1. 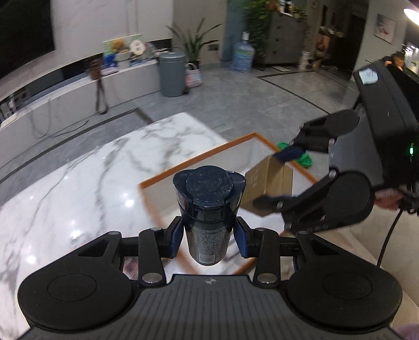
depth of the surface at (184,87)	1.74 meters
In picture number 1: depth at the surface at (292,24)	2.19 meters
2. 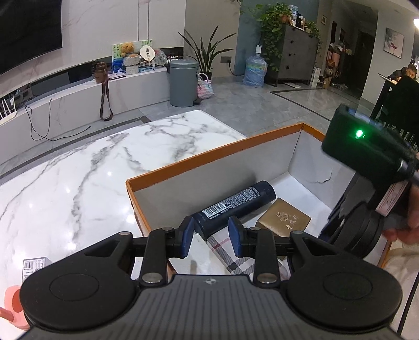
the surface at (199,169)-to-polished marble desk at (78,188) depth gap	0.09 meters
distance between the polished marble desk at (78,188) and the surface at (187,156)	0.23 meters
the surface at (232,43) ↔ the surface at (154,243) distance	2.57 meters
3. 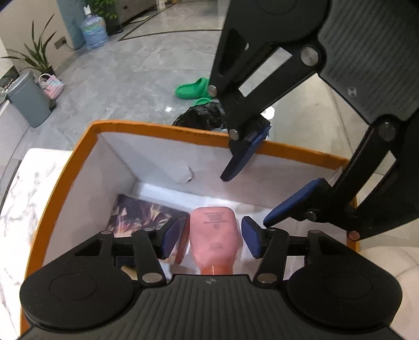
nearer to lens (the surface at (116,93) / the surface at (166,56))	the surface at (116,93)
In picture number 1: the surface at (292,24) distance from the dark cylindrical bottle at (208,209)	3.41 meters
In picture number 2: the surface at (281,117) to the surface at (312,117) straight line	0.41 meters
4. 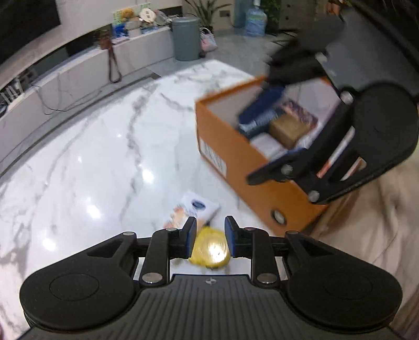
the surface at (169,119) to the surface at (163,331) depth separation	0.39 meters
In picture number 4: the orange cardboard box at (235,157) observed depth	0.25 meters
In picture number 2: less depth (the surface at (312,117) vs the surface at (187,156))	the surface at (187,156)
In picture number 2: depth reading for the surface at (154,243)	0.08 meters
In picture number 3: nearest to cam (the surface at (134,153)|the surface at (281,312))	the surface at (281,312)
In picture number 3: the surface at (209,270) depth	0.13 meters
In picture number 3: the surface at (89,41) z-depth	1.51 meters
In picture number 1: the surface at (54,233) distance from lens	0.35 meters
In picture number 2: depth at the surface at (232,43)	2.02 meters
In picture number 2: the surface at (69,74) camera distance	1.22 meters
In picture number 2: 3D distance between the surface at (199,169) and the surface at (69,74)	1.80 meters
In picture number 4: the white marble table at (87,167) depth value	0.35 meters
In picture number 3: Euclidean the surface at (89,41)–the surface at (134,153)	2.38 meters
